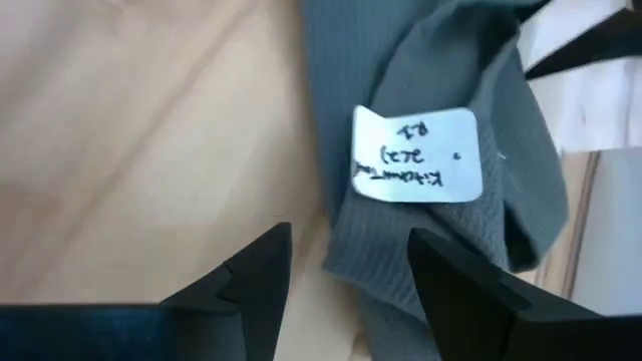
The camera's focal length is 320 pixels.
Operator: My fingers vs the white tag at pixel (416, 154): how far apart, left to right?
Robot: 0.032 meters to the right
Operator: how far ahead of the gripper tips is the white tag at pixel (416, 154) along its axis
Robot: ~0.044 meters
